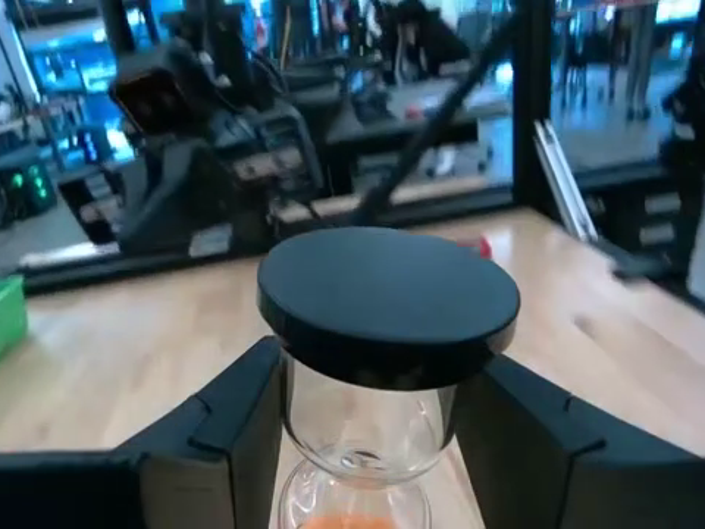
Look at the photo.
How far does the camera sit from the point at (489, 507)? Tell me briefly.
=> The point at (489, 507) sits about 85 millimetres away.
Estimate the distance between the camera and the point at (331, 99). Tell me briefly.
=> I'd say 910 millimetres.
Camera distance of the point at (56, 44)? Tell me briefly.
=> Roughly 3638 millimetres.
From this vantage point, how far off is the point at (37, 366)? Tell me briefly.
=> Close to 425 millimetres.
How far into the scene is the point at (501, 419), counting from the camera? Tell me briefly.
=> Its depth is about 80 millimetres.
